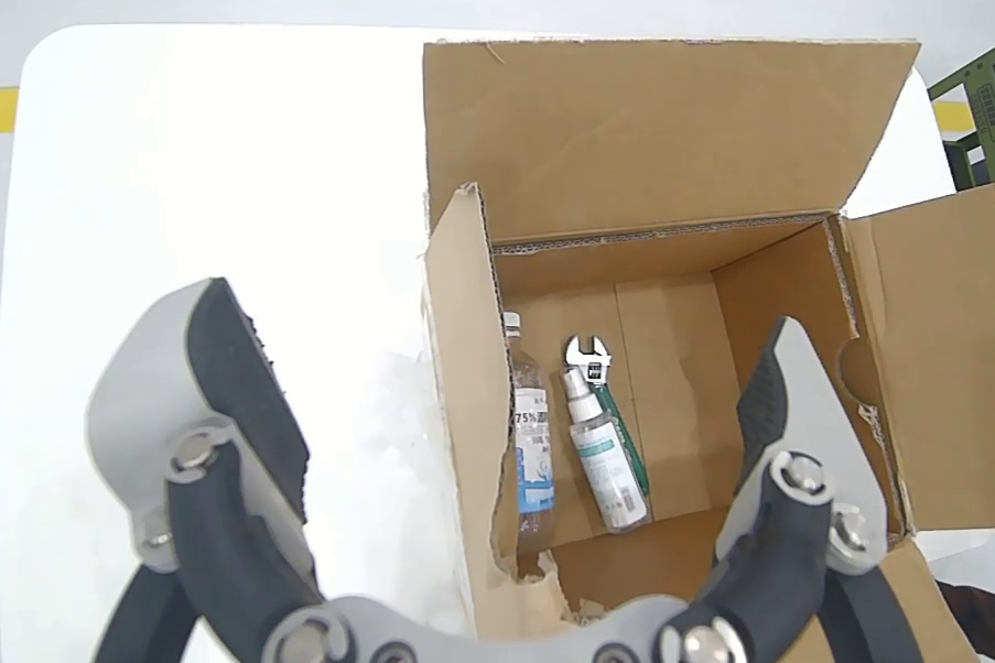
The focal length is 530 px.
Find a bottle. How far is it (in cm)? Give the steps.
Location: (595, 432)
Edges: (573, 366), (629, 529)
Size in pixels = √((629 - 573)² + (529 - 366)²) = 172 px
Physical size ≈ 14.3 cm
Depth = focal length × physical size / size in pixels = 530 × 14.3 / 172 = 44.1 cm
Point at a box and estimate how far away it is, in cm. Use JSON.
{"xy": [653, 197], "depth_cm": 33.1}
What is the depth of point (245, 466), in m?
0.082
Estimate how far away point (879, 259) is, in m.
0.371
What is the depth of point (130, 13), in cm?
108.4
